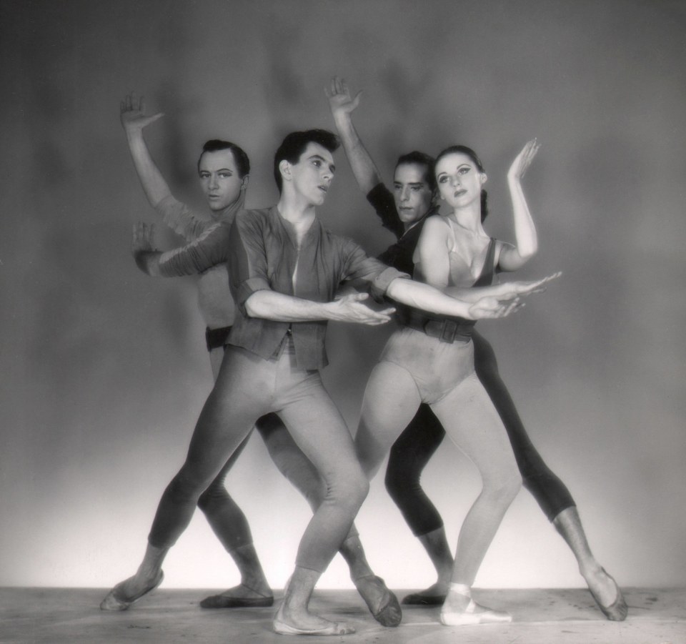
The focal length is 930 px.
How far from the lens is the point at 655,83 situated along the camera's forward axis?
4.37 metres

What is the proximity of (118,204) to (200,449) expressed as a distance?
1.60 meters

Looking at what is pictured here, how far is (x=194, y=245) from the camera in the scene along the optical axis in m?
3.70

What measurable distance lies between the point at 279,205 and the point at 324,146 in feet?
0.91

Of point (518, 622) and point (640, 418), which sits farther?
point (640, 418)

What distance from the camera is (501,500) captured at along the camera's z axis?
3.36m

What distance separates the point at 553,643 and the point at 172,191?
2588 millimetres

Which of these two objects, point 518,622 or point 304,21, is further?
point 304,21

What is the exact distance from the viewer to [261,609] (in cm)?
373

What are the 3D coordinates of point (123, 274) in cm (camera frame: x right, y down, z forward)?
(-103, -22, 438)

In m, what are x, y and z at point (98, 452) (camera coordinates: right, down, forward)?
(-1.12, 0.60, 4.30)

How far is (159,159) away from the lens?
439cm

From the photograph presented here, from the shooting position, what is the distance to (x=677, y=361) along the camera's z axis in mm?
4293

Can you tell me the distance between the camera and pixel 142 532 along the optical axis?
14.0 ft

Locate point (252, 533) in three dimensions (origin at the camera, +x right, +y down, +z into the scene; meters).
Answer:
(-0.41, 0.97, 4.26)

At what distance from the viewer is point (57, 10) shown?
448 cm

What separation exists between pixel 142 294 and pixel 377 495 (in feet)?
4.74

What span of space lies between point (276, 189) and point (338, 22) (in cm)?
85

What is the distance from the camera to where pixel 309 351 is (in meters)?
3.29

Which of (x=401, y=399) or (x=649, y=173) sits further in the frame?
(x=649, y=173)

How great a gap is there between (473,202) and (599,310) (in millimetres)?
1071
